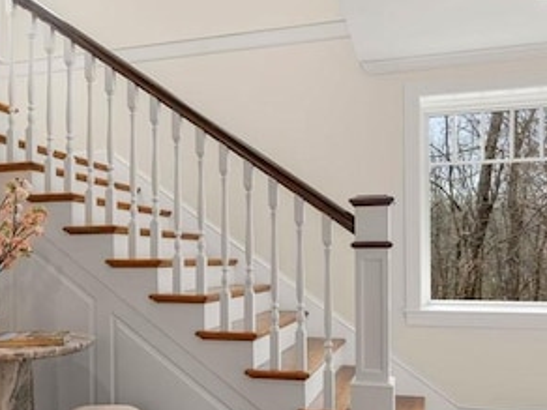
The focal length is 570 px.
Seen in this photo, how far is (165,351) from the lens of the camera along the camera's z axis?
2776 millimetres

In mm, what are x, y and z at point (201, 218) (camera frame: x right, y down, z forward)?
(-371, 76, 2867)

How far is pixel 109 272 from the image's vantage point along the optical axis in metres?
2.89

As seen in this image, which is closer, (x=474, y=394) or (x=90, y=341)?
(x=90, y=341)

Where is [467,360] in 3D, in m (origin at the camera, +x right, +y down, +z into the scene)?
(1.22, 0.99, 3.55)

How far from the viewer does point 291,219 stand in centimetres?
381

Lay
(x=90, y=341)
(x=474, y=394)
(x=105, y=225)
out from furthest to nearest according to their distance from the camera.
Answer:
1. (x=474, y=394)
2. (x=105, y=225)
3. (x=90, y=341)

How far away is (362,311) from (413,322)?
54.2 inches

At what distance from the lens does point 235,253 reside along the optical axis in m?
3.86

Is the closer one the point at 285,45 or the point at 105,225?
the point at 105,225

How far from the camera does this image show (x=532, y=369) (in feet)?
11.3

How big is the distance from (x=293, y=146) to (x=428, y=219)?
1.02 metres

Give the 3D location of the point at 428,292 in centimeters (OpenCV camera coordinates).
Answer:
(102, 59, 375)

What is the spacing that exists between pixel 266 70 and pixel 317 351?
191 cm

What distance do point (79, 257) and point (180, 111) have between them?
0.93m

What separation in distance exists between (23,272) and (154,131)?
106cm

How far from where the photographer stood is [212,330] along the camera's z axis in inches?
109

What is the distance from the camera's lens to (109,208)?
3045mm

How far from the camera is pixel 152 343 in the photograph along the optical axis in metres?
2.80

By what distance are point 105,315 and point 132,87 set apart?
121 centimetres

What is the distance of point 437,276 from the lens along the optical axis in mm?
3819

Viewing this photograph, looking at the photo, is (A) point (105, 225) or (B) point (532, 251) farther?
(B) point (532, 251)

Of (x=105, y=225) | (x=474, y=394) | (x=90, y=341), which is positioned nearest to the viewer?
(x=90, y=341)
